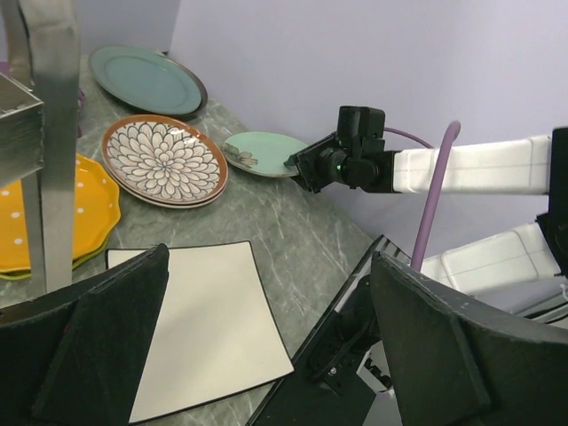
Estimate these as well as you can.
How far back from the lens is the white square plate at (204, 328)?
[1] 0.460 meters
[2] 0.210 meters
[1] 0.460 meters

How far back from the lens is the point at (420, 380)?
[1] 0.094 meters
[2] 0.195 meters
[1] 0.094 meters

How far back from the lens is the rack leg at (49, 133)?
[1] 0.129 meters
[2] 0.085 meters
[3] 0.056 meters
[1] 0.129 meters

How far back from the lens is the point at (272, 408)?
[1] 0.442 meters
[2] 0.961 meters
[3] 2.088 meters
[1] 0.442 meters

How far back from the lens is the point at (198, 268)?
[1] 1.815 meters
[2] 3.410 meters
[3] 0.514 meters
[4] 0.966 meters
[3] 0.514 meters

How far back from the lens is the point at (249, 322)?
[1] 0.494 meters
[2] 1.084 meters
[1] 0.494 meters

